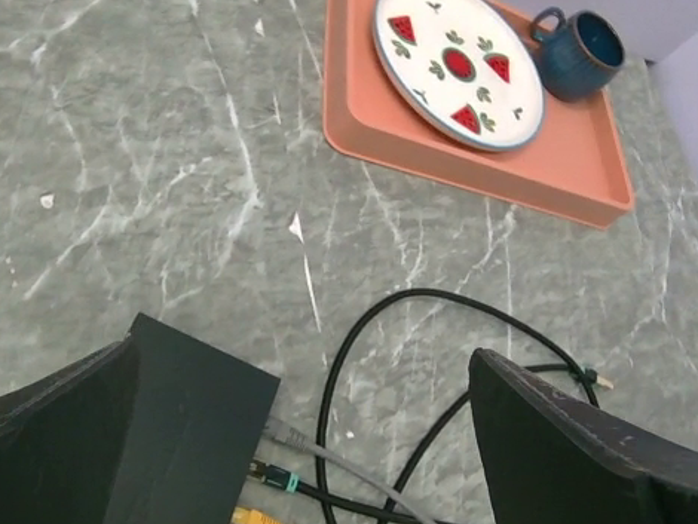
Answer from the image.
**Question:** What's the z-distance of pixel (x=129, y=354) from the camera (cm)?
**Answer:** 13.9 cm.

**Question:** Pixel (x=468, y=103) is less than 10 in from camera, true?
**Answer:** Nope.

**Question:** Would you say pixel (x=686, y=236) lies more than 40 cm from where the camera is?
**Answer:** Yep.

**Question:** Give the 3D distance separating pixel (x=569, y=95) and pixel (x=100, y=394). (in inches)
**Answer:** 25.8 in.

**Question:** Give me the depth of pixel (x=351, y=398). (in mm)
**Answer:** 419 mm.

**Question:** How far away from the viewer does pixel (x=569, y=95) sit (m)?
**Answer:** 0.663 m.

